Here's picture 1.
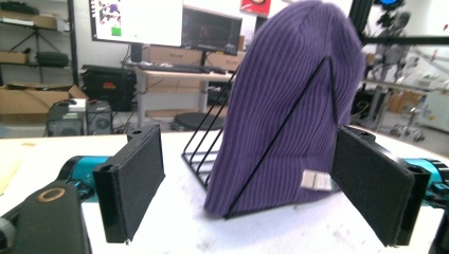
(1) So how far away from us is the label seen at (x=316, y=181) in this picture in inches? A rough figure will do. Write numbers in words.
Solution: eleven inches
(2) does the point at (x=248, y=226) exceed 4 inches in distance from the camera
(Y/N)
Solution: Y
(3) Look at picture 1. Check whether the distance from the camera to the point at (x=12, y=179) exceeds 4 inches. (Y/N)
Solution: Y
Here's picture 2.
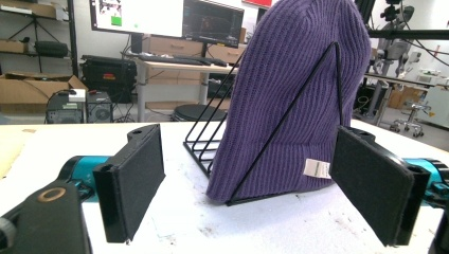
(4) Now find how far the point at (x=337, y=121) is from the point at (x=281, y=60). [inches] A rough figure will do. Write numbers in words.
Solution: five inches
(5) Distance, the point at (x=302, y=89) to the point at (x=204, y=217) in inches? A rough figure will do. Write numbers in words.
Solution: six inches
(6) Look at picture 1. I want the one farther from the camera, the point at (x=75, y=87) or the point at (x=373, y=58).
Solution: the point at (x=373, y=58)
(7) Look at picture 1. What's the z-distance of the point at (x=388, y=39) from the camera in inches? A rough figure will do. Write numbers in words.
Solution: forty-eight inches
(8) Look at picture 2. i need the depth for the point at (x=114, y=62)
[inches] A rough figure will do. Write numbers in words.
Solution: ninety-seven inches
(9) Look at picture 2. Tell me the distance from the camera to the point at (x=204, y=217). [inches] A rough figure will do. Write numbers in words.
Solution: nine inches
